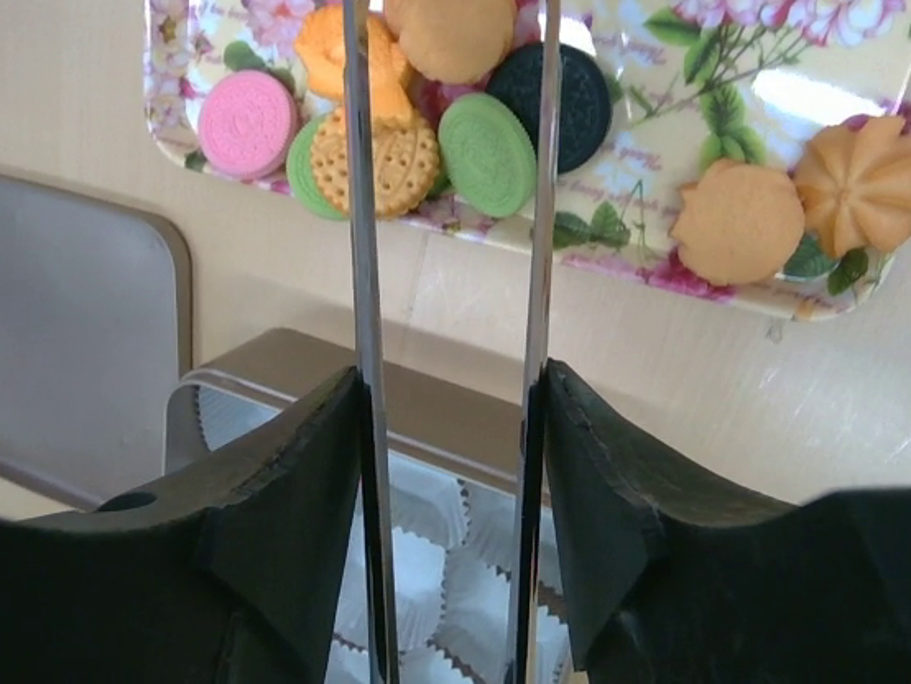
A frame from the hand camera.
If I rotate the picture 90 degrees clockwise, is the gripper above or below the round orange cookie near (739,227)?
Above
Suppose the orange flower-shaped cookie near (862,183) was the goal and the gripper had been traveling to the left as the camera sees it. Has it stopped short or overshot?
Overshot
